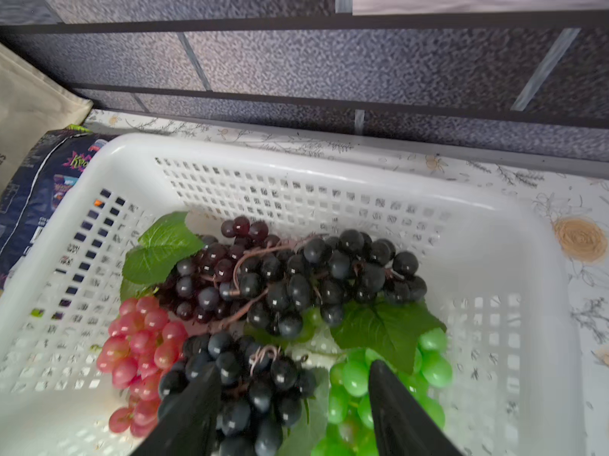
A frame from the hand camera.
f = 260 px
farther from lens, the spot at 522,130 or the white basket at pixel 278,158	spot at 522,130
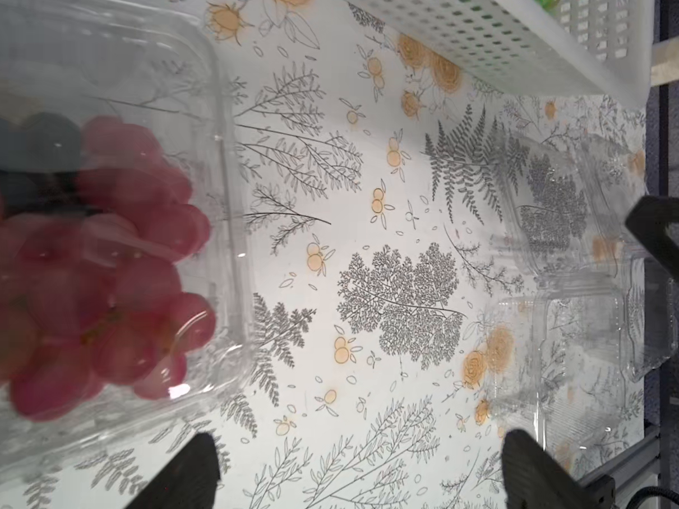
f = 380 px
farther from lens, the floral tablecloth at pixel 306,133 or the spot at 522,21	floral tablecloth at pixel 306,133
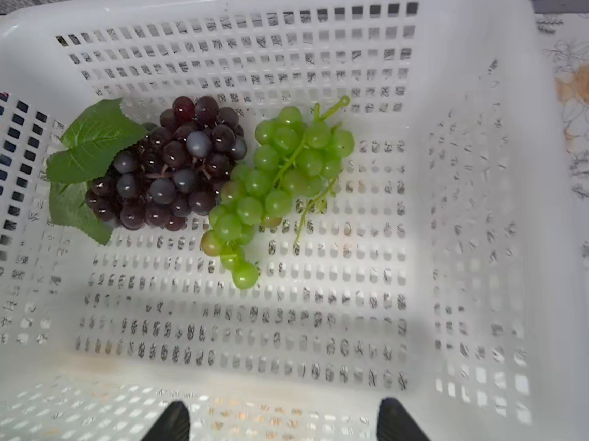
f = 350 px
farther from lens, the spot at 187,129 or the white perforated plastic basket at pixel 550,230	spot at 187,129
